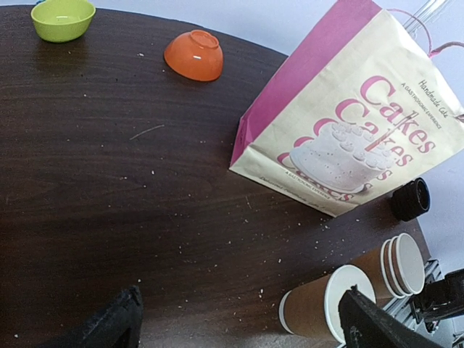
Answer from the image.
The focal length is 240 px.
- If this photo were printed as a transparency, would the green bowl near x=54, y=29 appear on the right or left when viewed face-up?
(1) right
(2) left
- 2
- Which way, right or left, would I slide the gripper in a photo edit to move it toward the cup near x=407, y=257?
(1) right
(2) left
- 1
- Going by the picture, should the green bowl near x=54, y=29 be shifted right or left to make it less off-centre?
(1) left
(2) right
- 2
